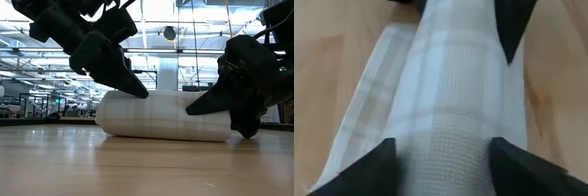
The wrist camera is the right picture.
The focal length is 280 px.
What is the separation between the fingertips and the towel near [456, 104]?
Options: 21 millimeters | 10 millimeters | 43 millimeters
21 millimeters
